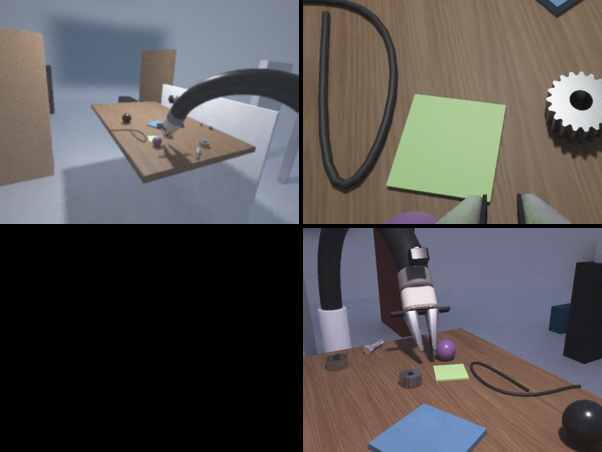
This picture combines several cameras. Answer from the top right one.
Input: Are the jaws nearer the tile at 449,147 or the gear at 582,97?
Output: tile
